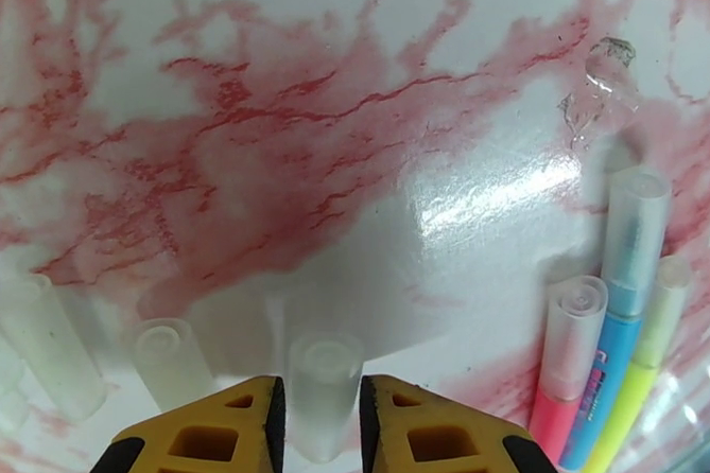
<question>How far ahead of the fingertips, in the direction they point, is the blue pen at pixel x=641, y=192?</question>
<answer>1 centimeter</answer>
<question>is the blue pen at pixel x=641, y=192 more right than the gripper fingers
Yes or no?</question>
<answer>Yes</answer>
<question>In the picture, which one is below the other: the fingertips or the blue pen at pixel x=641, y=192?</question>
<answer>The fingertips</answer>
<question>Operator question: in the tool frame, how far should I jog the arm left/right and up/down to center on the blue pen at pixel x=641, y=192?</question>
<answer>6.8 cm to the right, then 4.4 cm up</answer>
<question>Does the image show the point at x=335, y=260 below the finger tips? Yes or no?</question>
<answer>No</answer>
